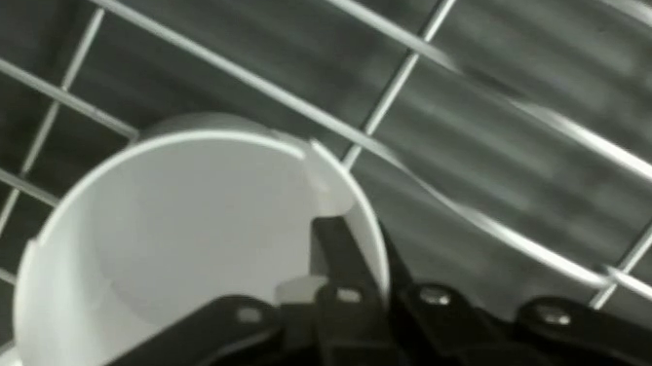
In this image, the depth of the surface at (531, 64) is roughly 24 centimetres.
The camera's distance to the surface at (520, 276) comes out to 27 centimetres.
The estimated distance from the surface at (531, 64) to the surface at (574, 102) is 2 centimetres.
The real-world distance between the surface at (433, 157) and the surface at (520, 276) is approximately 6 centimetres.
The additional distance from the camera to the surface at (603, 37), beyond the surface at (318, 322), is 12 centimetres.
